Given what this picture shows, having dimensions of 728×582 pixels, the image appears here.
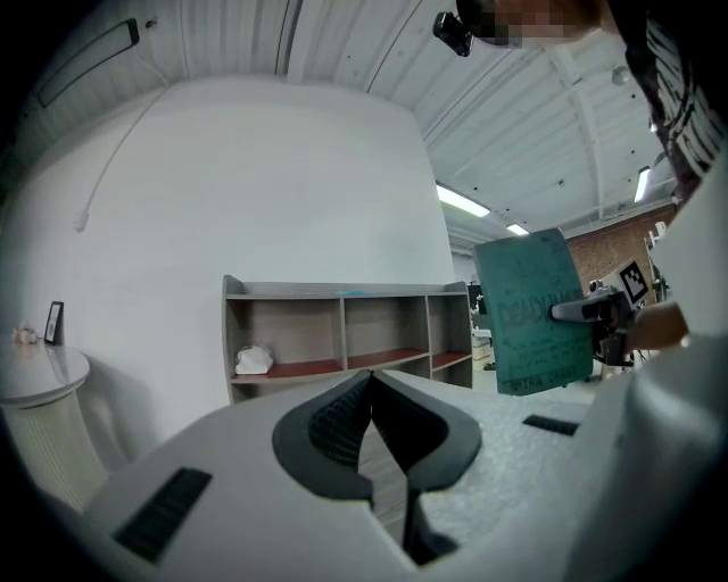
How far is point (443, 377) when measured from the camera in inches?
28.89

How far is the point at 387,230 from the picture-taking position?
0.73 meters

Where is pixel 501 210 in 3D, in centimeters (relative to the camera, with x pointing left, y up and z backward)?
(-264.0, 152.6, -269.3)

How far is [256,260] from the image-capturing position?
0.51 meters

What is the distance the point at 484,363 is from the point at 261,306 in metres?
3.65

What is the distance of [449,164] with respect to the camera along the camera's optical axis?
172.8 cm

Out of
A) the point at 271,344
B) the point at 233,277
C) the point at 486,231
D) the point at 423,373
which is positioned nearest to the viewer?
the point at 233,277

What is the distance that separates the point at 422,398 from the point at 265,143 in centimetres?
97.4

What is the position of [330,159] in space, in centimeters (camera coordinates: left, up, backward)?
(16.6, 59.5, -67.4)

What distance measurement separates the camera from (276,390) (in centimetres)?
46.7

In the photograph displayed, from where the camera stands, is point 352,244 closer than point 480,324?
Yes

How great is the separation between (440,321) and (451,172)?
2142 millimetres

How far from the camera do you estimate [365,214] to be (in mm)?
697

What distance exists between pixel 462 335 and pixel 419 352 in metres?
0.28

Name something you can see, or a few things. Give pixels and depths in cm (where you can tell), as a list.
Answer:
- book [535,314]
- shelf [340,331]: 47.1 cm

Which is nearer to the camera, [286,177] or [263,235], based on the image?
[263,235]

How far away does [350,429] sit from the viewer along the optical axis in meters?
0.08

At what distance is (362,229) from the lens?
2.233ft
